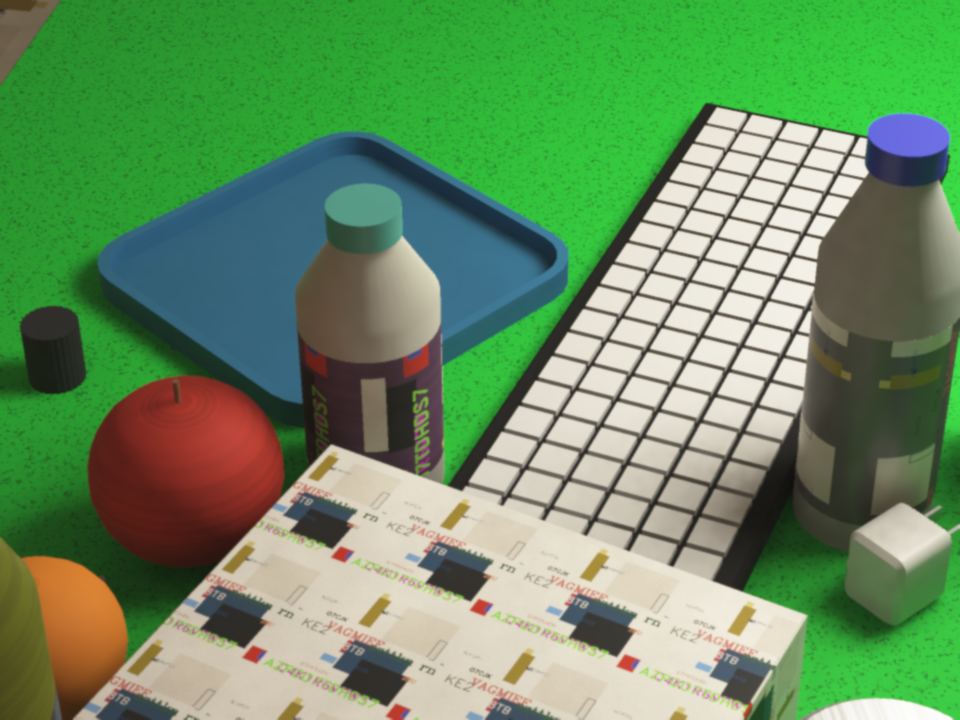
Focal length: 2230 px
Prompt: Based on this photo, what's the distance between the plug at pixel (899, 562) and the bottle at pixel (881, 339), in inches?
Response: ~3.4 inches.

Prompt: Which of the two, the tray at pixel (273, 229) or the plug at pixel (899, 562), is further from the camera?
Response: The tray.

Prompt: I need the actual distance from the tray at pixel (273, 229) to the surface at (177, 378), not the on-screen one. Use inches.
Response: ~8.3 inches.

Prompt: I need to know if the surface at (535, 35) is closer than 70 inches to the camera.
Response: Yes.

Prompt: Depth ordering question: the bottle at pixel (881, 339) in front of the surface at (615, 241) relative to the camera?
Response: Yes.

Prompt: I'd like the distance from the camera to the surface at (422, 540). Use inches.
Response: ~32.9 inches.

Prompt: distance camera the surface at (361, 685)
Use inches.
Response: ~30.6 inches.

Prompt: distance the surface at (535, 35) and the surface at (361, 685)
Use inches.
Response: ~22.1 inches.

